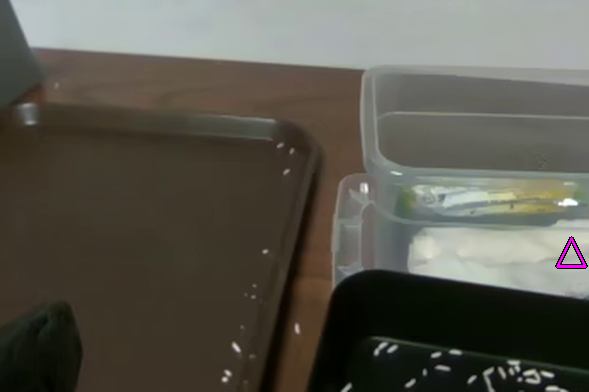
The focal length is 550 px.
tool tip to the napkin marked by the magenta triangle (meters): 0.278
